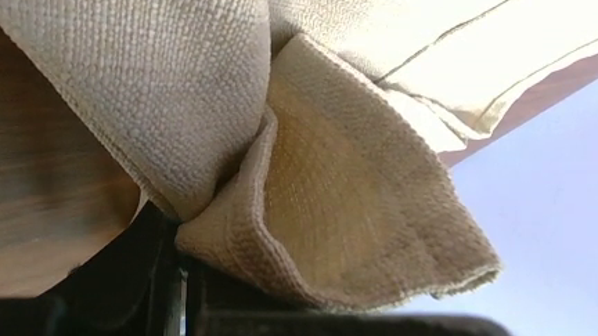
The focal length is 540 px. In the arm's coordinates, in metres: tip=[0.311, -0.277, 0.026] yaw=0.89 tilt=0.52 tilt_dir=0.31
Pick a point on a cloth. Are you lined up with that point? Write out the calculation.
Cloth: at (291, 13)
Spot straight below the gripper: (167, 141)
Offset right in the image ~ 0.026 m
Offset up in the image ~ 0.062 m
Image right, in the arm's axes = (cos(yaw), sin(yaw)) = (cos(0.89), sin(0.89)) = (0.629, 0.777)
Image up, in the arm's axes = (-sin(yaw), cos(yaw)) = (-0.777, 0.629)
Move = offset right * image right + offset up * image up = 0.026 * (0.629, 0.777) + 0.062 * (-0.777, 0.629) = (-0.032, 0.059) m
Goal = tip + move = (0.311, -0.277) + (-0.032, 0.059) = (0.279, -0.218) m
Distance to move = sqrt((-0.032)**2 + 0.059**2) = 0.067 m
Lined up (within 0.02 m)? 0.067 >= 0.02, so no
